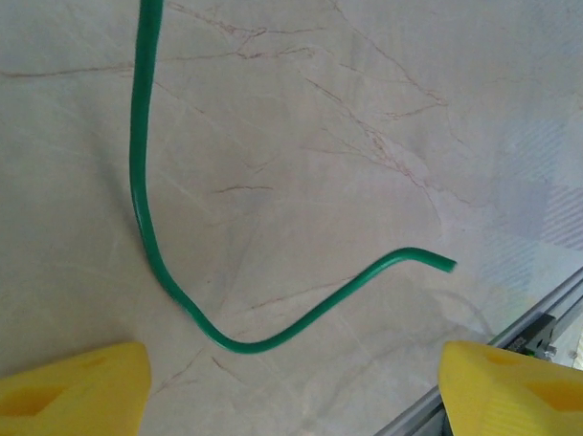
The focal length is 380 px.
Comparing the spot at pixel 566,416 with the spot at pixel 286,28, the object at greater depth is the spot at pixel 286,28.
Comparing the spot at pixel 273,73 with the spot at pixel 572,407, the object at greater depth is the spot at pixel 273,73.
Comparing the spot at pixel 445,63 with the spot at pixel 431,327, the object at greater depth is the spot at pixel 431,327.
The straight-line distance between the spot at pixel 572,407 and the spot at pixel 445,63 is 0.134 meters.
